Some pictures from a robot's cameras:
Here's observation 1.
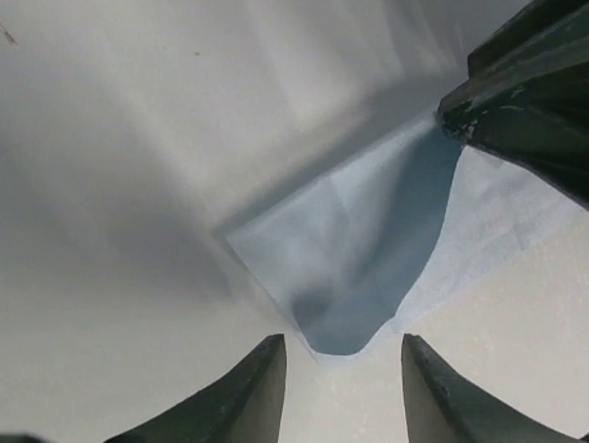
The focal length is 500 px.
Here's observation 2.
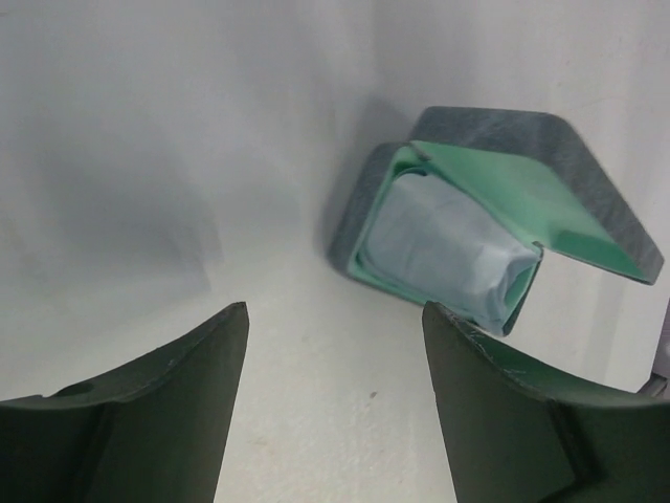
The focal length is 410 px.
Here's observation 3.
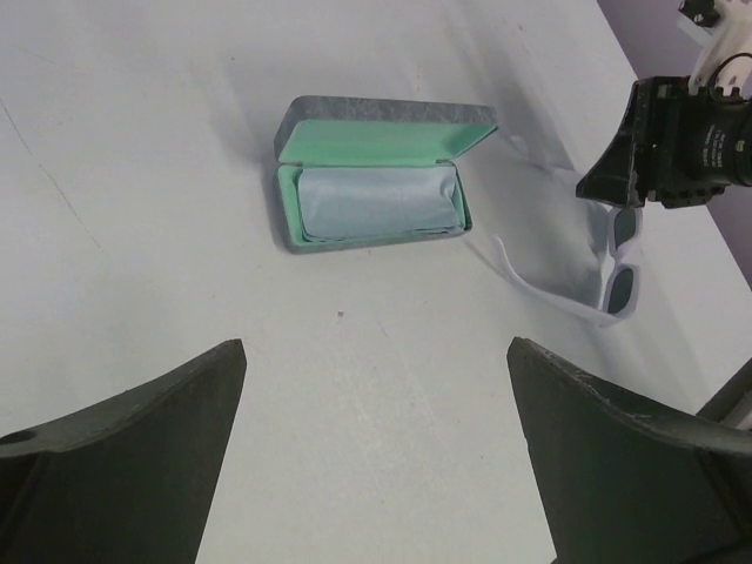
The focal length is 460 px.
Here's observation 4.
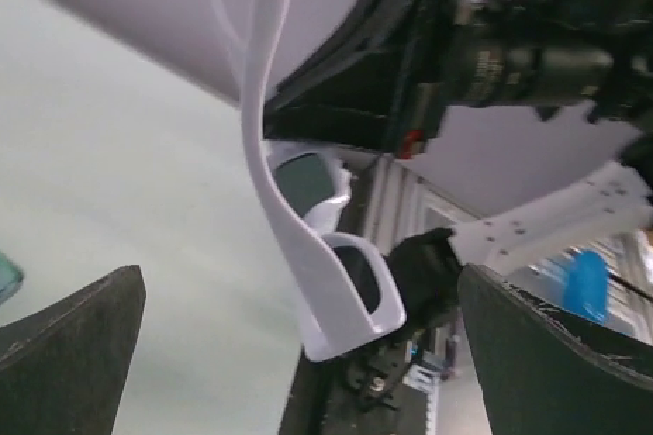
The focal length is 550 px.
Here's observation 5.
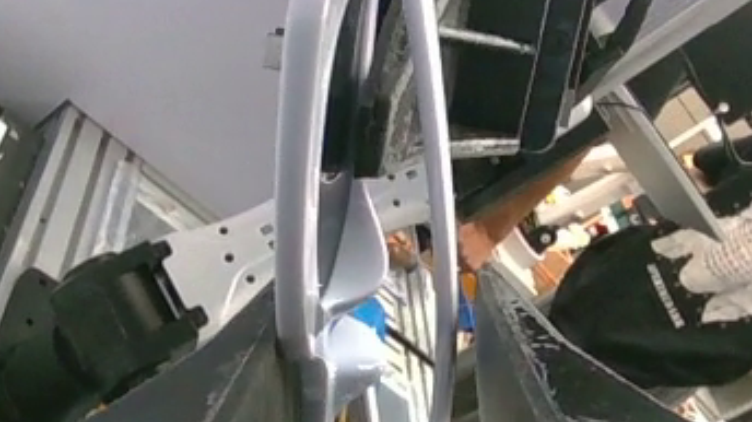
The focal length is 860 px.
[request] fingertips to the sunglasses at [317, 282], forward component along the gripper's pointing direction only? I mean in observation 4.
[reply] ~1.1 inches
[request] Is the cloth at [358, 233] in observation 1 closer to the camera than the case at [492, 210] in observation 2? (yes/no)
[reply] yes
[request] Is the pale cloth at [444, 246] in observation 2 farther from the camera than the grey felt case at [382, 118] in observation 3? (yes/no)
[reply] no
